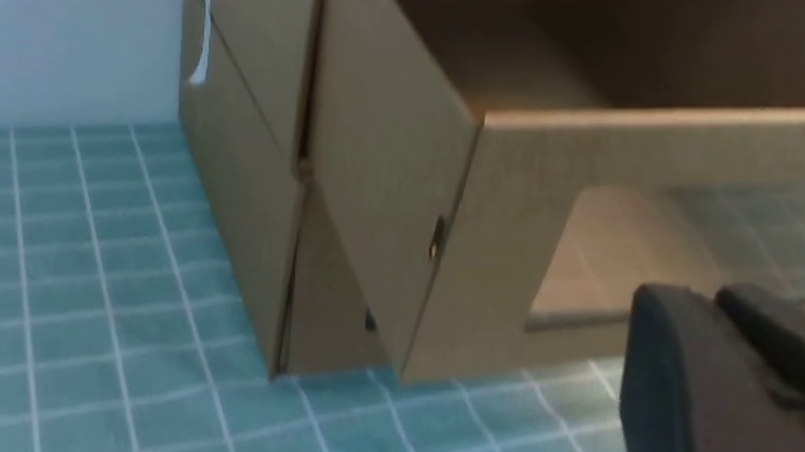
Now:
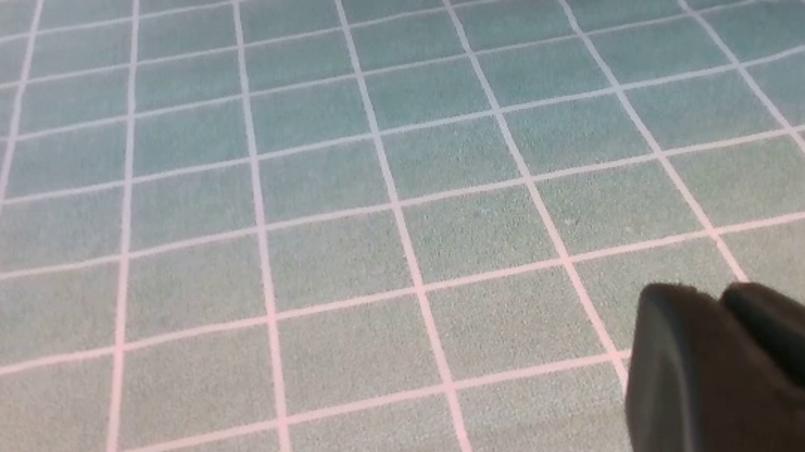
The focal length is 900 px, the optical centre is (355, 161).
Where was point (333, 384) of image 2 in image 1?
out of view
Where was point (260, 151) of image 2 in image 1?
out of view
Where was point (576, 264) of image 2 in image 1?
out of view
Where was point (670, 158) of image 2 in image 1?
out of view
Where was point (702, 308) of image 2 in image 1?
on the gripper
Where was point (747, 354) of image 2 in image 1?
on the gripper
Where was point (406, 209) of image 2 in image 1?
out of view
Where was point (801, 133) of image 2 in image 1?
out of view
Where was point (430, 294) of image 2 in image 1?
out of view
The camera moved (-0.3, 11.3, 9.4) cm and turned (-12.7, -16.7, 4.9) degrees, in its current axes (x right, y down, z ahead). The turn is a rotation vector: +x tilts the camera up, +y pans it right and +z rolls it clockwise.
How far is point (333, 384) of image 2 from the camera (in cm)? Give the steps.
In image 1: out of view, so can't triangulate
Estimated depth ≈ 26.0 cm
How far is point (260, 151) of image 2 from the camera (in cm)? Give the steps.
In image 1: out of view, so can't triangulate
Estimated depth ≈ 34.1 cm
